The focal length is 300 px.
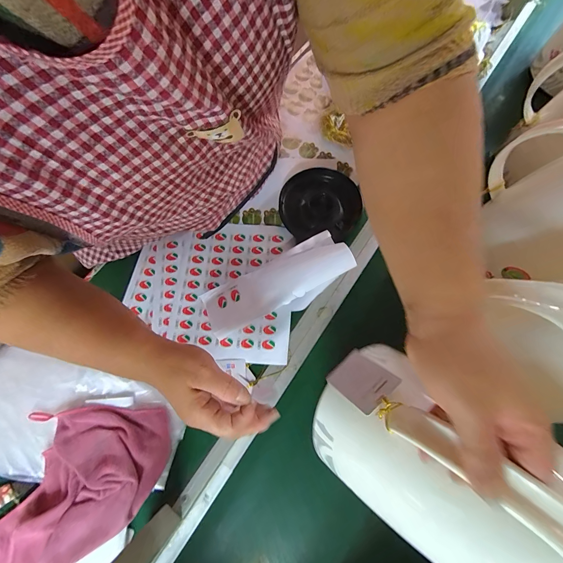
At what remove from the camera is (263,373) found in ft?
1.449

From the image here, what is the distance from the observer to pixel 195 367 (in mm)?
282

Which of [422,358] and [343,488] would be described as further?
[343,488]

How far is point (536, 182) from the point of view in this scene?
0.436 meters

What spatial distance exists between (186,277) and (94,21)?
0.372 meters

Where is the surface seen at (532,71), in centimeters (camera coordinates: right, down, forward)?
(51.9, -43.3, 62.0)

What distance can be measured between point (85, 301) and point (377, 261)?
1.341 feet

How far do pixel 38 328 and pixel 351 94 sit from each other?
36.1 centimetres

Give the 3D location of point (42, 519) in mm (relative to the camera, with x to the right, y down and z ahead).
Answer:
(-298, 296, 371)

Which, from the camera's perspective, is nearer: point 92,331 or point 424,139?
point 424,139

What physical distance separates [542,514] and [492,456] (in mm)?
38

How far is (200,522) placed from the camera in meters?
0.396

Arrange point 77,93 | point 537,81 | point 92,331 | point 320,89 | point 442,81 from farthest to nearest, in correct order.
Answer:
1. point 320,89
2. point 537,81
3. point 92,331
4. point 442,81
5. point 77,93

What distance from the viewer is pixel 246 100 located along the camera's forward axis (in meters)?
0.263

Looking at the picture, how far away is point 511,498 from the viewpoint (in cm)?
17.4

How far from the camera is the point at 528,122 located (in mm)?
470

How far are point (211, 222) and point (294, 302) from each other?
0.169 meters

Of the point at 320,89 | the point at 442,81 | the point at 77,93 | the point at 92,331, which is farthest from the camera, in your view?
the point at 320,89

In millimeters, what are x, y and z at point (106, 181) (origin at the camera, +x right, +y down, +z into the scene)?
(-138, -79, 234)

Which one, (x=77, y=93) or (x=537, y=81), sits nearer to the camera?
(x=77, y=93)

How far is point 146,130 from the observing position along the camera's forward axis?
23.0 centimetres

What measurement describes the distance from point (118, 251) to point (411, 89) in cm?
46.2

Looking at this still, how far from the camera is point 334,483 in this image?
0.423 m
